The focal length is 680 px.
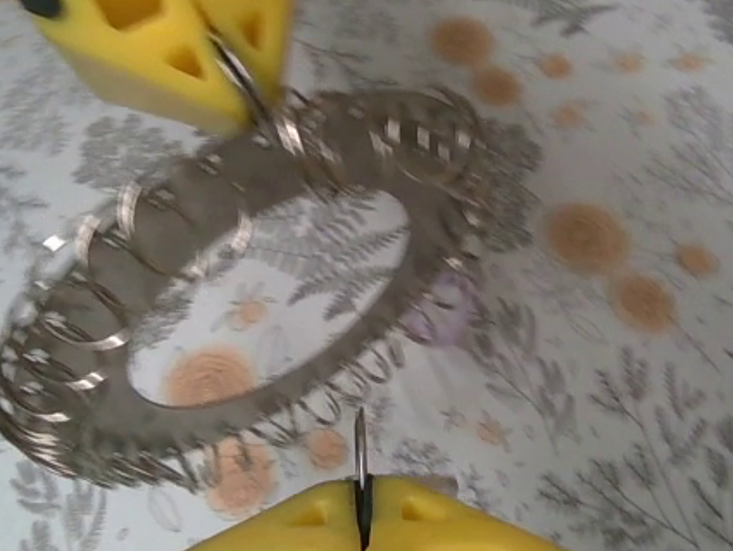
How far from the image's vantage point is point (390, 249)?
33.1cm

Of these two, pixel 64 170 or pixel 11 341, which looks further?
pixel 64 170

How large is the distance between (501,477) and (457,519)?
21.4 cm

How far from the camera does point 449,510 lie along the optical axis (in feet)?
0.26

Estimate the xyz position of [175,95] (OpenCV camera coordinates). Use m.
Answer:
(-0.034, -0.032, 0.117)

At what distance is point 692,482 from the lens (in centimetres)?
27.9

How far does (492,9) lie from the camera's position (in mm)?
413

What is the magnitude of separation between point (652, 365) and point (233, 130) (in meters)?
0.24

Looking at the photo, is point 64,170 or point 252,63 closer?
point 252,63

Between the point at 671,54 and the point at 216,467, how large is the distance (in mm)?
341

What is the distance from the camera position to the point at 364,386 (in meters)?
0.30

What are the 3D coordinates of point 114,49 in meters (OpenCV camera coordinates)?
(-0.042, -0.038, 0.111)

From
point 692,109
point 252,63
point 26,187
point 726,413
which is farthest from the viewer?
point 692,109

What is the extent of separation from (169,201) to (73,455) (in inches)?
2.78

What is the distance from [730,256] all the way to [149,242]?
29.9 centimetres

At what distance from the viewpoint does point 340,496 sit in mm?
85

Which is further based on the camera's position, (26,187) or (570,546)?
(26,187)

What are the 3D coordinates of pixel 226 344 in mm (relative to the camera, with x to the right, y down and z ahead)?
(-64, 31, 308)

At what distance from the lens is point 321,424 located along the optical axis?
290mm

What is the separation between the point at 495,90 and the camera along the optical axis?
15.00 inches

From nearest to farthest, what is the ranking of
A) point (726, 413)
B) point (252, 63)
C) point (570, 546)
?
point (252, 63)
point (570, 546)
point (726, 413)

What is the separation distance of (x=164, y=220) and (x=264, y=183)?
2.0cm

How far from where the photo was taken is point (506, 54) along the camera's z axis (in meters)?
0.39
